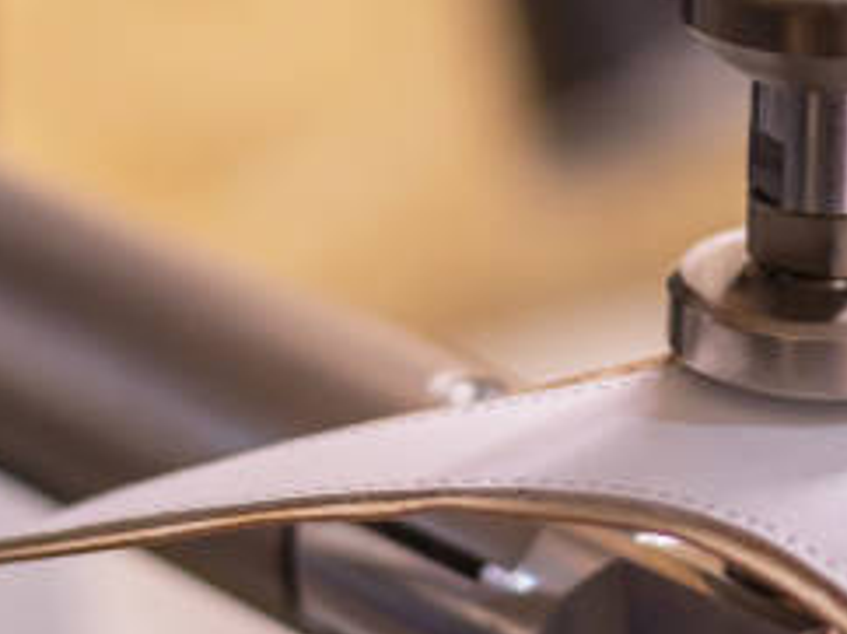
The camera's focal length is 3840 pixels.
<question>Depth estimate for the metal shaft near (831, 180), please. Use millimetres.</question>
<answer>471 mm</answer>
